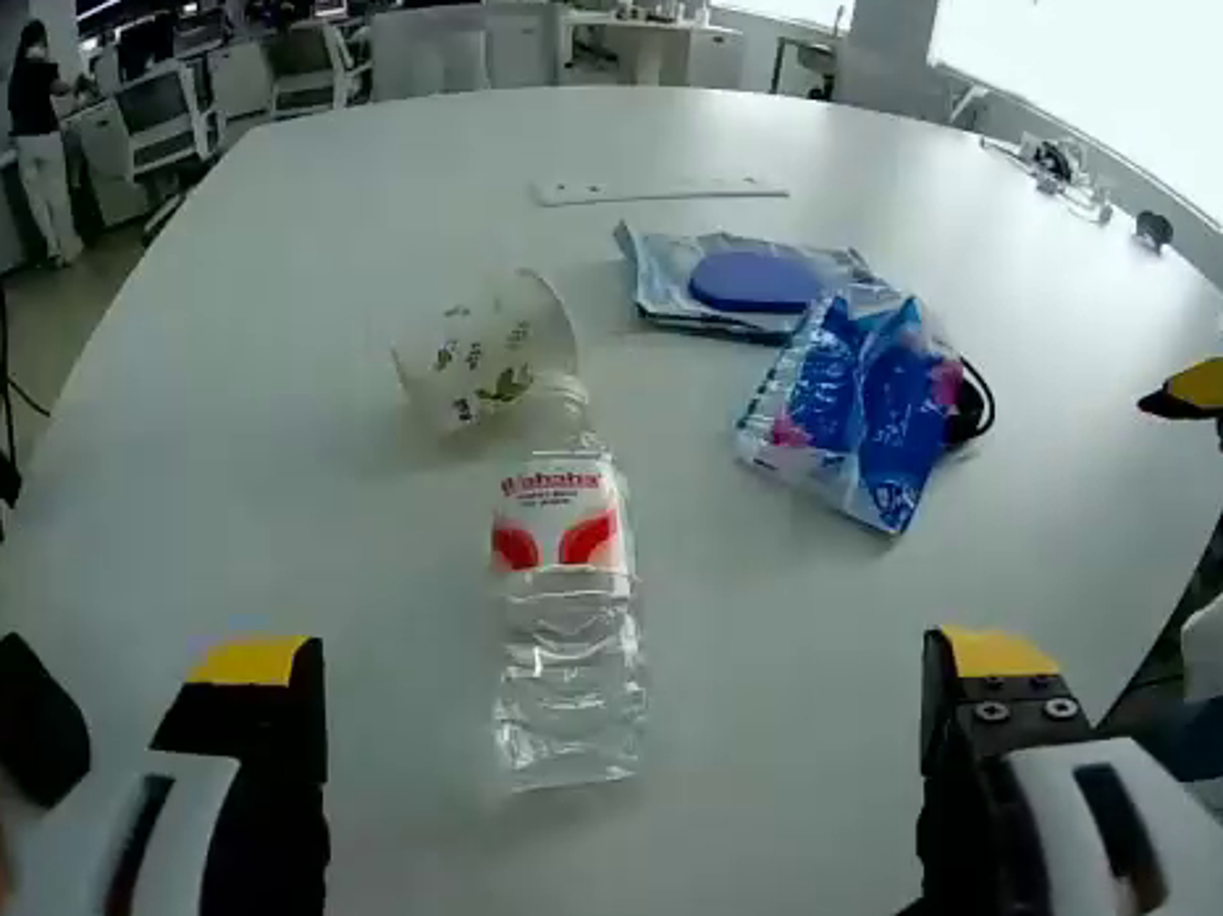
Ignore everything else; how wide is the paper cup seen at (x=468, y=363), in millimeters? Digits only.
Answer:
55
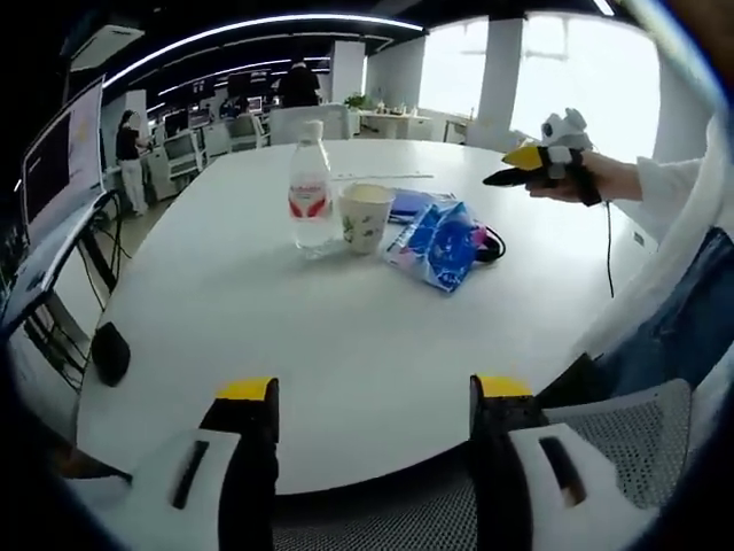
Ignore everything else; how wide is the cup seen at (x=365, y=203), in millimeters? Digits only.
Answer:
58
